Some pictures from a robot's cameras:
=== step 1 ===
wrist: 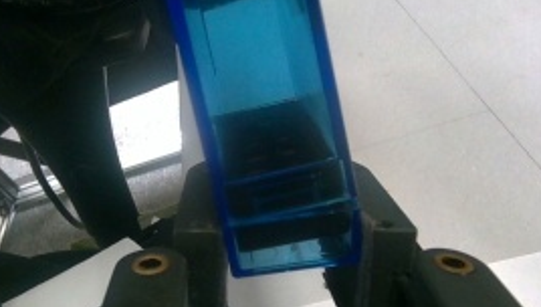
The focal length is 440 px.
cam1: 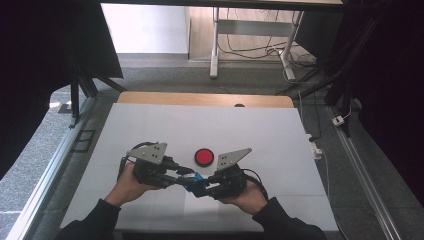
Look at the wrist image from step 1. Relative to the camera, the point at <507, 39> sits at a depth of 31.4 cm.
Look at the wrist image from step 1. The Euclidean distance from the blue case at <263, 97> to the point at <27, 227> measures 147.2 cm.
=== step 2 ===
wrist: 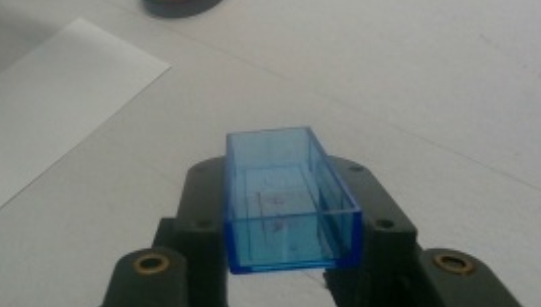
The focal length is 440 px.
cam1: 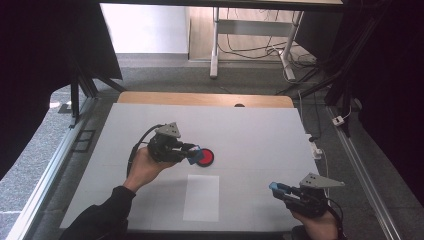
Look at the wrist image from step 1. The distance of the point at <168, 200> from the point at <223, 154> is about 116.7 cm.
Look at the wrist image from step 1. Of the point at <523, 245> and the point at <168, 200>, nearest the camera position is the point at <523, 245>.
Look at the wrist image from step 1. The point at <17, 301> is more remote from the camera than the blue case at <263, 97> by 20.1 cm.
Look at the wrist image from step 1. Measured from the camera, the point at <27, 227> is 131.3 cm away.
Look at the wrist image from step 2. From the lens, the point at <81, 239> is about 20.7 cm away.
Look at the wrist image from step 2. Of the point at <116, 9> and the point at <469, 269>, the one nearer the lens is the point at <469, 269>.
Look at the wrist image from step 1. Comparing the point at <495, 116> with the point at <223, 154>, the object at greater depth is the point at <495, 116>.
